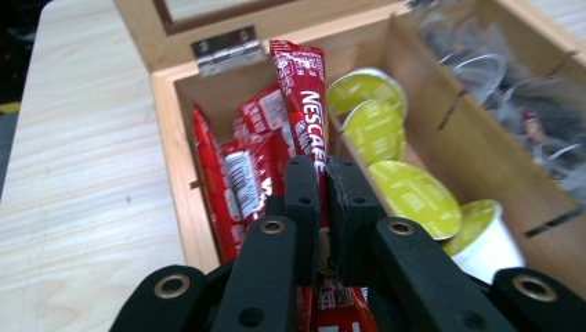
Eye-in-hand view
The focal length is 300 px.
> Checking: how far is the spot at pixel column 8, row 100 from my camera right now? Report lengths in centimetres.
107.6 centimetres
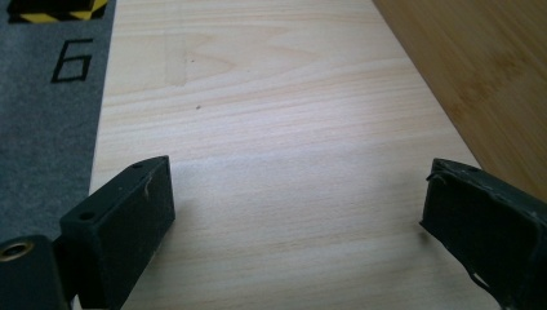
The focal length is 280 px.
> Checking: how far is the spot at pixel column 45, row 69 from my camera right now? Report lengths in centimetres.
89.3 centimetres
